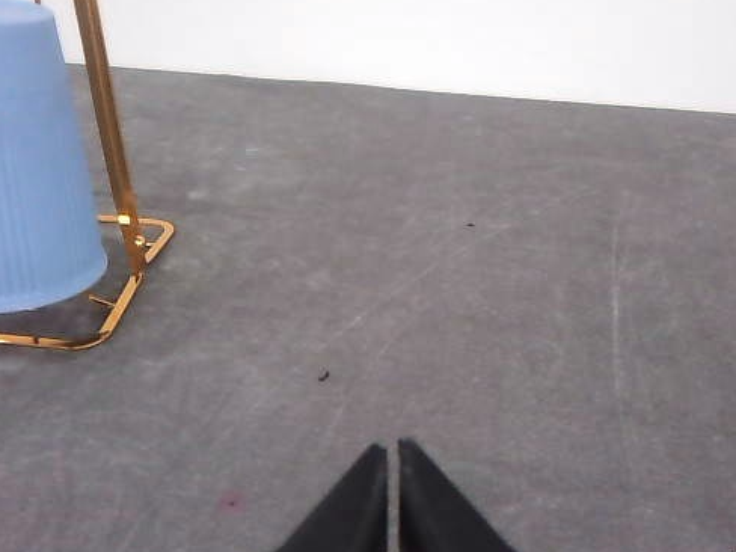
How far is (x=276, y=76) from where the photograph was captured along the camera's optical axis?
0.70 meters

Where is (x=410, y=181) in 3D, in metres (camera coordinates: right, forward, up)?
(0.032, 0.502, 0.069)

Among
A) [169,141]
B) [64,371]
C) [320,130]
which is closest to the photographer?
[64,371]

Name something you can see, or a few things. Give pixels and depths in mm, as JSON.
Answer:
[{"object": "rack", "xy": [109, 124], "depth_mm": 311}]

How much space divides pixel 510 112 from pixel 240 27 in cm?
27.5

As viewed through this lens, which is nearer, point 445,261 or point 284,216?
point 445,261

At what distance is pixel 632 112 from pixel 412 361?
46.1cm

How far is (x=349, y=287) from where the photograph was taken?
1.238ft

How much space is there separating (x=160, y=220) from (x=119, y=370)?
0.470 ft

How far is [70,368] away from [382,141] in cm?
33.4

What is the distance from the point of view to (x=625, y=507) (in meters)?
0.25

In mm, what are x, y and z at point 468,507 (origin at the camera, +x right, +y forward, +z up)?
(14, 94, -32)

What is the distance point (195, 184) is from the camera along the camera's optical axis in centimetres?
48.0

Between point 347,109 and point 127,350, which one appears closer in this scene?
point 127,350

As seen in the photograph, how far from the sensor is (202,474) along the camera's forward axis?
0.26 m

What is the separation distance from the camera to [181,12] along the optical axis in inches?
26.80

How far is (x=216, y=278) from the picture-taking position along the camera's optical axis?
0.38 metres

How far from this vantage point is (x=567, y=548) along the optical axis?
9.34 inches
